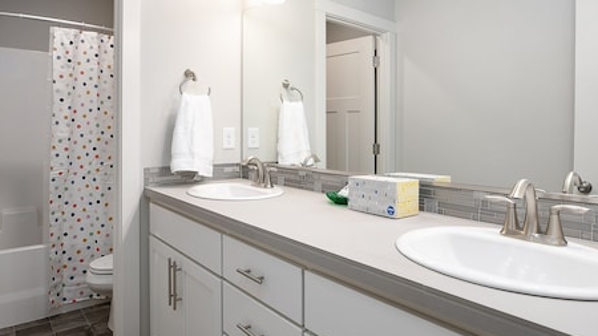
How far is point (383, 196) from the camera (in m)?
1.26
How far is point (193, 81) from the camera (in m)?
2.07
